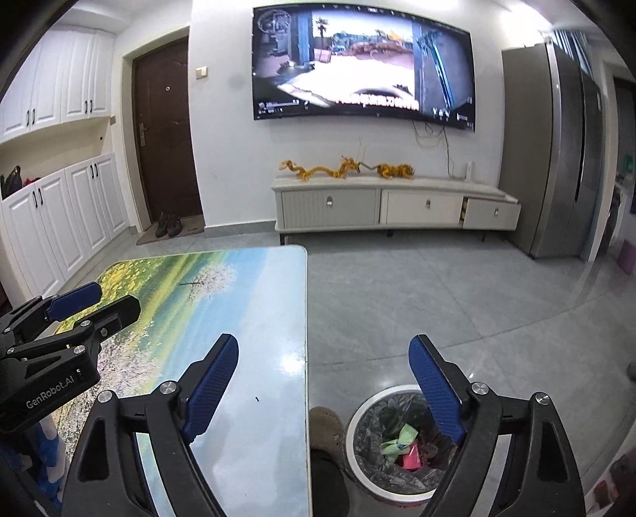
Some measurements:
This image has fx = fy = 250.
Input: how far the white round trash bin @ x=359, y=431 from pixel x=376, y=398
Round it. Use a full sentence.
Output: Measured in 3D, the distance from the white round trash bin @ x=359, y=431 to pixel x=376, y=398 is 8 cm.
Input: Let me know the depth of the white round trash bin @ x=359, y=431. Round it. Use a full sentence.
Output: The white round trash bin @ x=359, y=431 sits 37 cm from the camera.
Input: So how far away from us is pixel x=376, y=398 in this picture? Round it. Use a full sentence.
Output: The depth of pixel x=376, y=398 is 42 cm.
